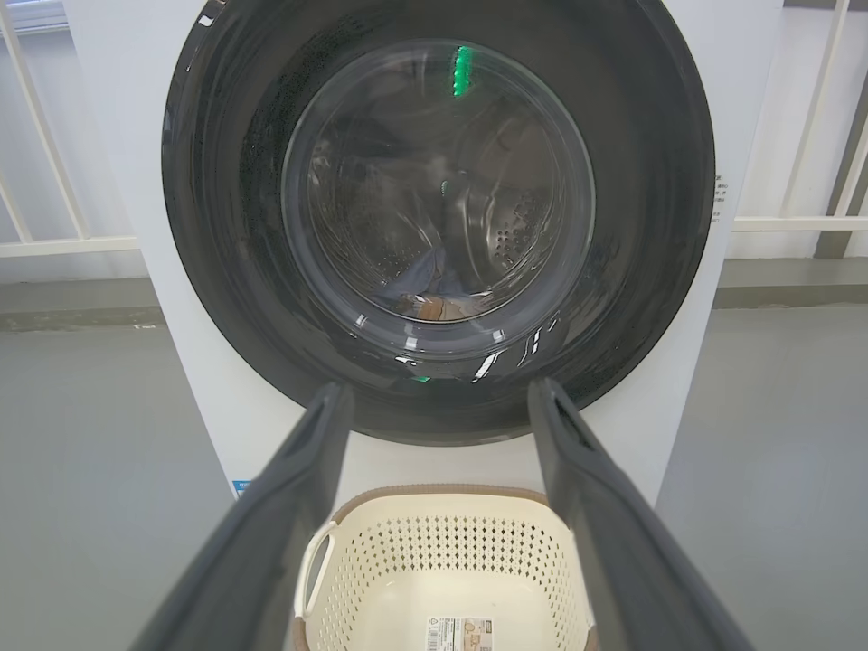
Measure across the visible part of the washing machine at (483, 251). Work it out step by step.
Real size ≈ 55.0 cm
Opposite edges: (143, 251), (723, 251)
Size in pixels = 723 − 143 = 580 px
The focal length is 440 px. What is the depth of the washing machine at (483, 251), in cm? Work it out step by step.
Depth = focal length × real size ÷ size in pixels = 440 × 55.0 ÷ 580 = 41.7 cm
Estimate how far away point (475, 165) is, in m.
0.404
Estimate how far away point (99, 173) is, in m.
0.956
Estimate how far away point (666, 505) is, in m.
0.631
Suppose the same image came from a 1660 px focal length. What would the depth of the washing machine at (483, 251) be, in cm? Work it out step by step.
Depth = focal length × real size ÷ size in pixels = 1660 × 55.0 ÷ 580 = 157.4 cm
